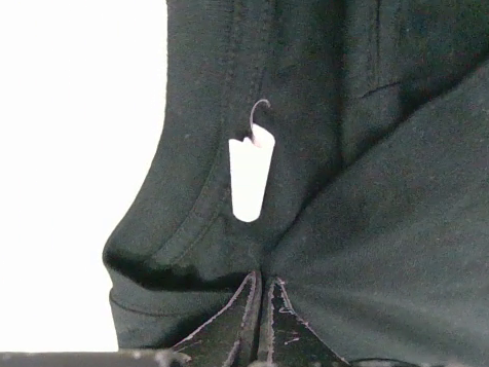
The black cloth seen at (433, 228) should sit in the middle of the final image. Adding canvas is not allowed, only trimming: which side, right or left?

left

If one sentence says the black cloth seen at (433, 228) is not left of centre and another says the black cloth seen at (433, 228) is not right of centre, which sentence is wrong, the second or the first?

the second

